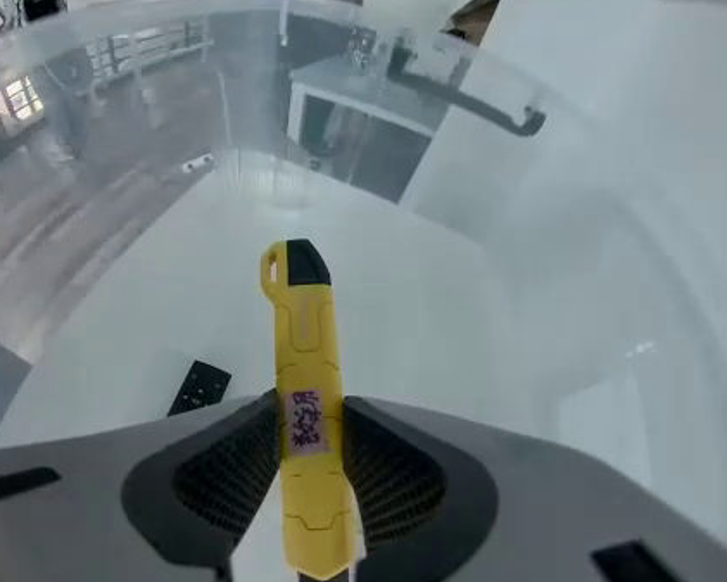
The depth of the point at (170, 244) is 29.1 cm.
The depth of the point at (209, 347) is 24.5 cm.
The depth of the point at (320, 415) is 10.0 cm.
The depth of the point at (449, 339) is 33.8 cm.
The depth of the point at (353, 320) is 31.1 cm.
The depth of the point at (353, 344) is 29.4 cm.
